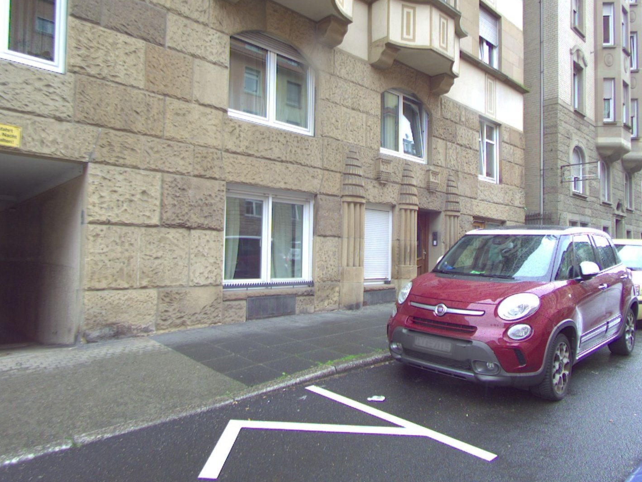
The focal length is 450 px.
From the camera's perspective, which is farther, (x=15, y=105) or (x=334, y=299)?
(x=334, y=299)

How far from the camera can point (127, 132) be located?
19.8 ft

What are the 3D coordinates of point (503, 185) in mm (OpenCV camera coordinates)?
(5416, -1600, 13702)

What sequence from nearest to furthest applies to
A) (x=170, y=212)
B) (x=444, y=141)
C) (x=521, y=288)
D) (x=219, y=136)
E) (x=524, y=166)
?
(x=521, y=288) < (x=170, y=212) < (x=219, y=136) < (x=444, y=141) < (x=524, y=166)

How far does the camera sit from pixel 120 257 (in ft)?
19.6

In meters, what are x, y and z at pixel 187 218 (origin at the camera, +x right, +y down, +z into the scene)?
(-2.01, -0.32, 6.63)

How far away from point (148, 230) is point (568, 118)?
16.9 meters

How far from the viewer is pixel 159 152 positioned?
6.35m

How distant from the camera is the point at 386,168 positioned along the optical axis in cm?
972

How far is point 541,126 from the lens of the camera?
57.4 feet

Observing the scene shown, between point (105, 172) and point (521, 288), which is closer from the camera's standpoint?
point (521, 288)

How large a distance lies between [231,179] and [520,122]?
1116 cm

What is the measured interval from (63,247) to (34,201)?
2.42 metres

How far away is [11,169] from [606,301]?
8240 mm

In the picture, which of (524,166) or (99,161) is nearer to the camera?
(99,161)

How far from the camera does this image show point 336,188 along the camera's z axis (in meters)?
8.82

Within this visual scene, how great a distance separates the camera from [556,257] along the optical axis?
4865 millimetres

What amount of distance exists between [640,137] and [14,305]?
26399mm

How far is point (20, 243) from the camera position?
9.08 meters

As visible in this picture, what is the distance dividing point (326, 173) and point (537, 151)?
12.3m

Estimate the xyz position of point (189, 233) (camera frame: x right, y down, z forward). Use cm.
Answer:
(-199, -11, 668)

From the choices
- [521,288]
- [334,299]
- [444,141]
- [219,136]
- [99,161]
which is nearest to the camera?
[521,288]

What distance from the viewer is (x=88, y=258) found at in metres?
5.70
